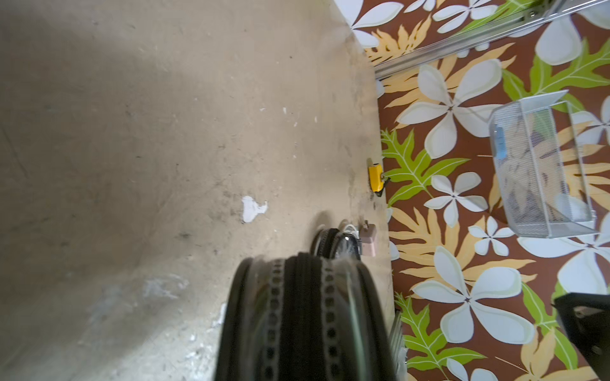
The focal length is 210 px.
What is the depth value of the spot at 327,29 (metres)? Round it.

About 0.35 m

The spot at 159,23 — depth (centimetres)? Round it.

About 13 cm

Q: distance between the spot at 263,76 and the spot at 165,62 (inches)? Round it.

About 4 in

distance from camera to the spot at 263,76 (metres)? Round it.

About 0.21 m

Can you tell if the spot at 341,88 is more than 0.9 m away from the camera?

Nope

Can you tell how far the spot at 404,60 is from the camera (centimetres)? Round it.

About 64 cm

